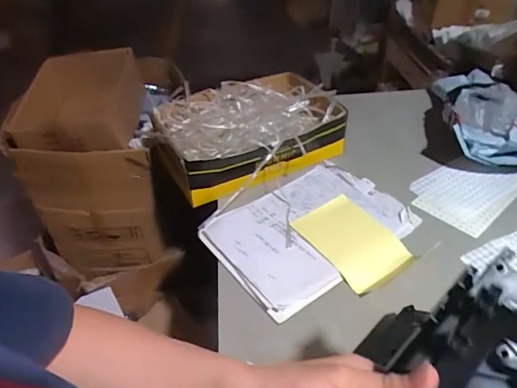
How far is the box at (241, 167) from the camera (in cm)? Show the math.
Opposite edges: (165, 168), (341, 104)
True size ≈ 39.3 cm
Size in pixels = sqrt((341 - 165)^2 + (168 - 104)^2) = 187 px
Focal length ≈ 420 px
Depth = focal length * true size / size in pixels = 420 * 39.3 / 187 = 88.3 cm
